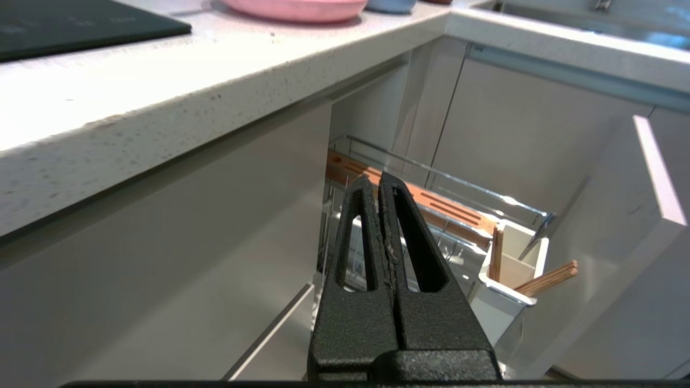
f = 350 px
Measured from the camera, the surface at (x=654, y=186) is 35 cm away.
Measured from the camera, the surface at (x=287, y=59) is 30 cm away.
Measured from the camera, the surface at (x=481, y=137) is 71 cm away.
Measured from the camera, the surface at (x=426, y=111) is 74 cm away.
Measured from the camera, the surface at (x=115, y=76) is 22 cm away.
Measured from the camera, the surface at (x=524, y=180) is 71 cm away.
